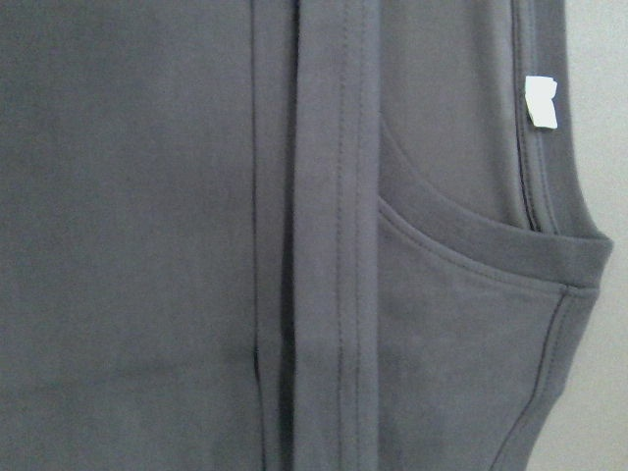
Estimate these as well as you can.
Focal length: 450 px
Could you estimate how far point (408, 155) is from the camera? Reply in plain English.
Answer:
The camera is 16.0cm from point (408, 155).
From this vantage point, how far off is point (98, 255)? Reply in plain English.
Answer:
It's roughly 13.9cm from the lens.
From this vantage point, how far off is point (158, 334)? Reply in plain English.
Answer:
About 14.2cm from the camera.
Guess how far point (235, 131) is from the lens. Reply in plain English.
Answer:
Point (235, 131) sits about 14.7cm away.
